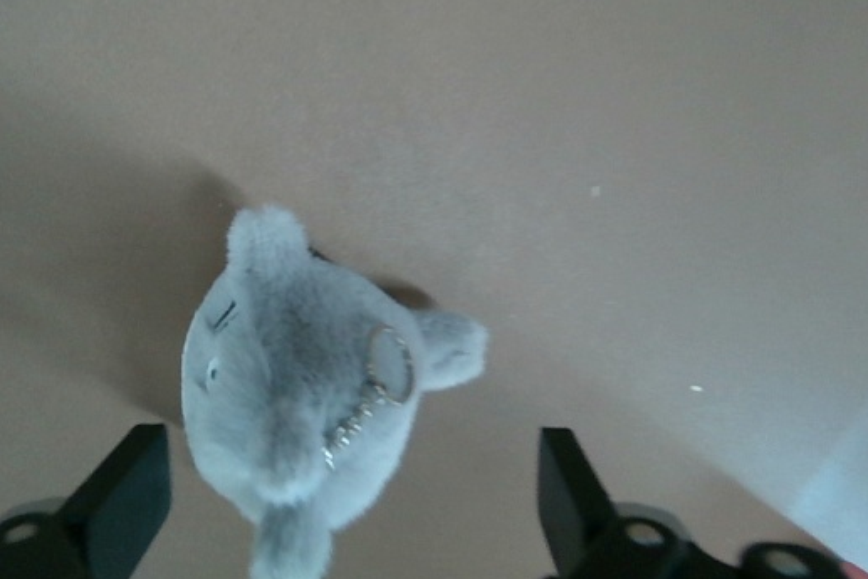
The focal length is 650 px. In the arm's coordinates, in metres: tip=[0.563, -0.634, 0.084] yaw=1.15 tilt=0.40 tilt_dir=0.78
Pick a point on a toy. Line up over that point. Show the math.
Toy: at (298, 390)
Where the gripper would land: (330, 425)
Error right in the image ≈ -0.008 m
Error up in the image ≈ 0.010 m
Image right, in the arm's axes = (cos(yaw), sin(yaw)) = (cos(1.15), sin(1.15)) = (0.408, 0.913)
Image up, in the arm's axes = (-sin(yaw), cos(yaw)) = (-0.913, 0.408)
Move = error right * image right + error up * image up = -0.008 * (0.408, 0.913) + 0.010 * (-0.913, 0.408) = (-0.012, -0.003) m
Target = tip + move = (0.563, -0.634) + (-0.012, -0.003) = (0.551, -0.637) m
Length of the move = sqrt((-0.012)^2 + (-0.003)^2) = 0.012 m
Lined up already (within 0.02 m)? 0.012 < 0.02, so yes
